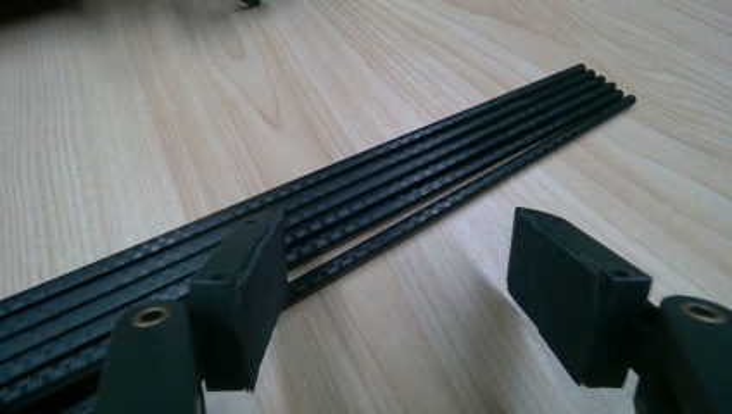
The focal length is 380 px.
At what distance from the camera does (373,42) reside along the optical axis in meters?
0.175

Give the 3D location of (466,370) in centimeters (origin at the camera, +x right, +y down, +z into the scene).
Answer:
(2.7, 4.3, 9.8)

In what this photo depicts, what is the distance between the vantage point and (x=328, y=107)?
0.496 ft

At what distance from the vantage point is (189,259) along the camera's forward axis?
112 millimetres

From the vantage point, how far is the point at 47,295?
0.104 m

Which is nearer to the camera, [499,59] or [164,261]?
[164,261]

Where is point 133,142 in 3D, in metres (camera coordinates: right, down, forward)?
(-0.088, -0.025, 0.142)

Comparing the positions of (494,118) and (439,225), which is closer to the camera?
(439,225)

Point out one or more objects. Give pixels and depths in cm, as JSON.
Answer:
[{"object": "outermost rod", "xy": [449, 202], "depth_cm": 12.4}]

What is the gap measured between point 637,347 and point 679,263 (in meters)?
0.071

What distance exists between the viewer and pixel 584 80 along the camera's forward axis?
154 mm

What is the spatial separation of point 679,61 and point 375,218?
0.158 m

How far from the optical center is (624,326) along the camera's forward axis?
6.4 centimetres

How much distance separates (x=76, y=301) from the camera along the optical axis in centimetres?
10.4

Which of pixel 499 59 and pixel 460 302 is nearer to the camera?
pixel 460 302

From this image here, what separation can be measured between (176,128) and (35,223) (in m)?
0.056

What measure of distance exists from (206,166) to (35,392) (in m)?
0.078

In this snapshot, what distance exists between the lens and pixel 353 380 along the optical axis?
9.7 cm
